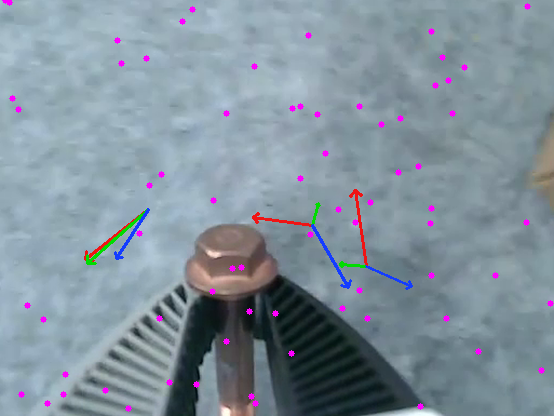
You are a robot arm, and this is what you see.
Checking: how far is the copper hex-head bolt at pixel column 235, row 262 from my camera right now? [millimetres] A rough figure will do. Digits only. 111
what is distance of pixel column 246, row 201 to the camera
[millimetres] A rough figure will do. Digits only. 156
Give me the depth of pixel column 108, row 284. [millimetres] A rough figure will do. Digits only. 147
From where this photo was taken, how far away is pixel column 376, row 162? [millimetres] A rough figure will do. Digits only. 163
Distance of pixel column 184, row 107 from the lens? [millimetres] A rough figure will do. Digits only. 162
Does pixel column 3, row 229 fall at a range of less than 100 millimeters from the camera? no
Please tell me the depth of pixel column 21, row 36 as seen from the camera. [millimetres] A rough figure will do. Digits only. 164
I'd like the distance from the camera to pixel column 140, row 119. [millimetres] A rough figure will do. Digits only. 160
